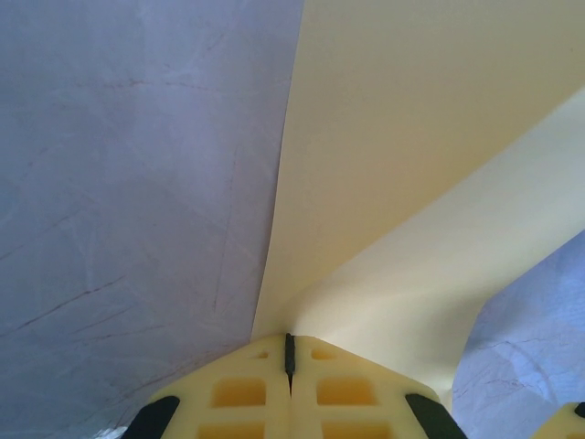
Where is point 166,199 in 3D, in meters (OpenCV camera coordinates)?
(-0.022, -0.004, 0.065)

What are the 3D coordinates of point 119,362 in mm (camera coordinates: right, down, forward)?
(-33, 28, 70)

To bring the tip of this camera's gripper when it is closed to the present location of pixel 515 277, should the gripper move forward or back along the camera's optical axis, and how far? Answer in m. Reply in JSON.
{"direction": "forward", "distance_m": 0.064}

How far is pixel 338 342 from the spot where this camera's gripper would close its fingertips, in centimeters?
1.7

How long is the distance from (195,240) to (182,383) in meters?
0.03

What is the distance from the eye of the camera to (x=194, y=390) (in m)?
0.06

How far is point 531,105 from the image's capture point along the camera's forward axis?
0.355ft

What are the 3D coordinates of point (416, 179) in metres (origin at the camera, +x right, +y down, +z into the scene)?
(0.034, -0.011, 0.095)

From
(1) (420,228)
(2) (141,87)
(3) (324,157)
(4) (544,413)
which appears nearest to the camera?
(2) (141,87)

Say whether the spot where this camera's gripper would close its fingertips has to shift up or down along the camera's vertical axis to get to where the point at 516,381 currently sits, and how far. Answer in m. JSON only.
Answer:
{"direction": "down", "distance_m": 0.059}

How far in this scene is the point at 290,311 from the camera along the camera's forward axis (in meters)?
0.09

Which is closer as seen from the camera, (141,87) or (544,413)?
(141,87)

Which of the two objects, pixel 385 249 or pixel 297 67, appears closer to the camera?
pixel 297 67

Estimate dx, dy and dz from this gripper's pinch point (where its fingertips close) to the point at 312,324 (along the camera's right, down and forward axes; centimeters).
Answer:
(0.6, -0.8, 0.2)

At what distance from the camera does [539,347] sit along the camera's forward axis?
20.9 centimetres

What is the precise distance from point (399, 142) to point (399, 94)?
1.1cm

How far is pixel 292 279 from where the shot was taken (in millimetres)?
87

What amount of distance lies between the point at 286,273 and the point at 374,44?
54 millimetres

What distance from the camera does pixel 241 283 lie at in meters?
0.08

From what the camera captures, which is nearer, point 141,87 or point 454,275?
point 141,87

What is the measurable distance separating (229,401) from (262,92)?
0.200ft

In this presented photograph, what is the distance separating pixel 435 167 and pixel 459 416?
145 mm

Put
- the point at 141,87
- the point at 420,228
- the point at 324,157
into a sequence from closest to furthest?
the point at 141,87
the point at 324,157
the point at 420,228

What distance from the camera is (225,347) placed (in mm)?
83

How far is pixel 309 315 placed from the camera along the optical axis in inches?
3.68

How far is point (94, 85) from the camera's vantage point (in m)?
0.05
